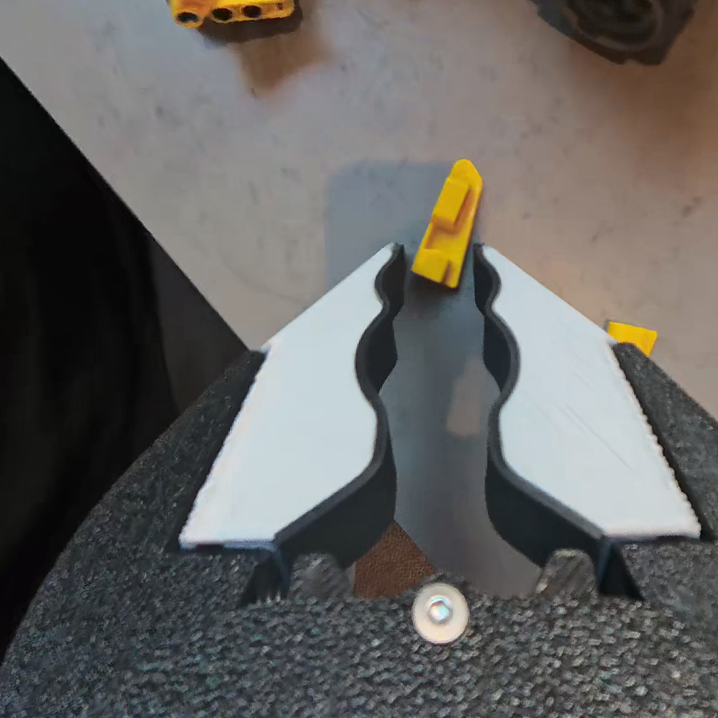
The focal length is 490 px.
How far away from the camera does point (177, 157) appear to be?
0.545 feet

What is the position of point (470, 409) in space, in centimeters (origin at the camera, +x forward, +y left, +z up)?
(15.6, -3.7, -1.5)

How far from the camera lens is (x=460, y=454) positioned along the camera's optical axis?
159 mm

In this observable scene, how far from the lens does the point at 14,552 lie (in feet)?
0.789

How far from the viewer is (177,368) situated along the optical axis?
0.906ft

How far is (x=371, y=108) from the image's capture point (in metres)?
0.148

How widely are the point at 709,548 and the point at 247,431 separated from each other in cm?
6.7

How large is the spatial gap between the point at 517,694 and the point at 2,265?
0.775ft

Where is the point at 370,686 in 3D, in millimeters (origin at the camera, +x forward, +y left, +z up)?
(51, -2, -31)

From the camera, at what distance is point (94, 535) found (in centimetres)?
7.3

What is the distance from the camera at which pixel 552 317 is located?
3.86 inches

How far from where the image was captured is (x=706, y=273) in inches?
5.16

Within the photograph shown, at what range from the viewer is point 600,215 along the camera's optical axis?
0.136 m

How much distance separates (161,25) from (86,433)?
0.580ft

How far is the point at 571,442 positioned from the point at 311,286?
0.107 metres

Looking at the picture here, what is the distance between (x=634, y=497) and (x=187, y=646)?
0.056m

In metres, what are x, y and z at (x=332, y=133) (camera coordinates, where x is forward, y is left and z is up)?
(0.153, 0.008, 0.073)
